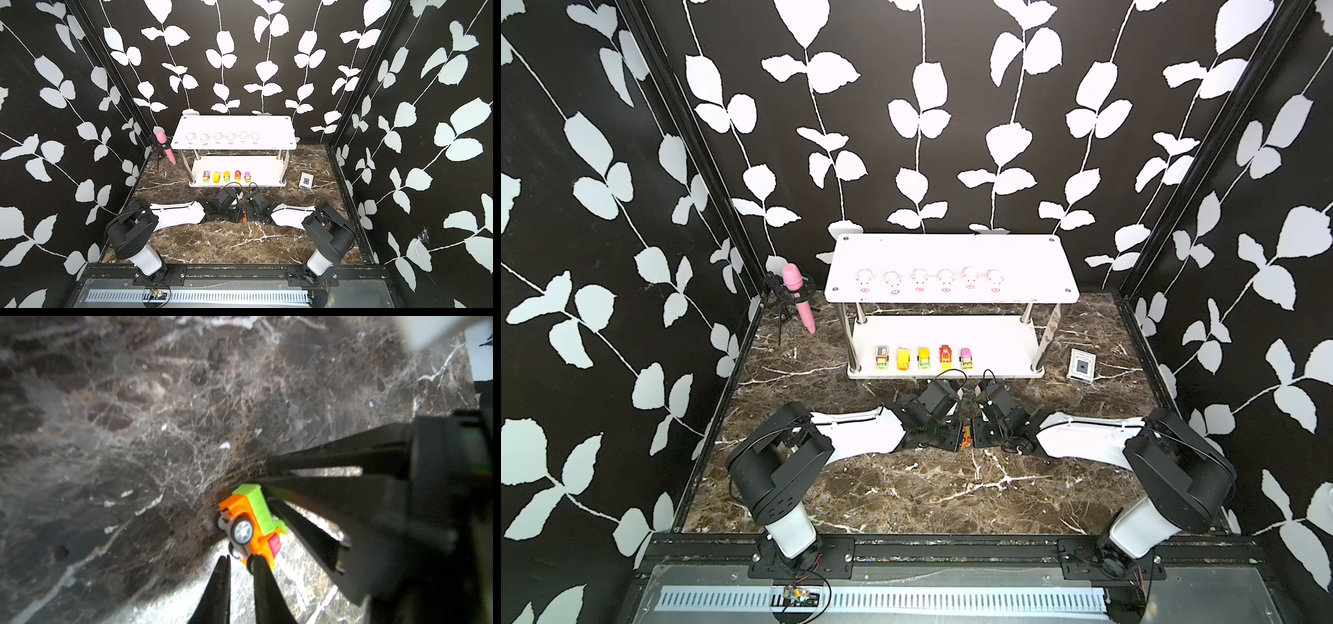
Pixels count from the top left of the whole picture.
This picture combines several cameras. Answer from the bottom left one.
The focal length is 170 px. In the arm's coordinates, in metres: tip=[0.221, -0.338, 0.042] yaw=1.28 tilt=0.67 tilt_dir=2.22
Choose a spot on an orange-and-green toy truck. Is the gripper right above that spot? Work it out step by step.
Orange-and-green toy truck: pixel (249, 518)
Going straight down, the gripper lands at: (238, 559)
Offset right in the picture ≈ 0.005 m
Offset up in the picture ≈ 0.021 m
Picture right, in the arm's axes = (cos(yaw), sin(yaw)) = (cos(1.28), sin(1.28)) = (0.287, 0.958)
Picture up, in the arm's axes = (-sin(yaw), cos(yaw)) = (-0.958, 0.287)
Move = offset right × picture right + offset up × picture up = 0.005 × (0.287, 0.958) + 0.021 × (-0.958, 0.287) = (-0.019, 0.011) m
Target = tip + move = (0.221, -0.338) + (-0.019, 0.011) = (0.202, -0.327) m
Distance to move = √((-0.019)² + 0.011²) = 0.022 m
Lined up (within 0.02 m)? 0.022 ≥ 0.02, so no
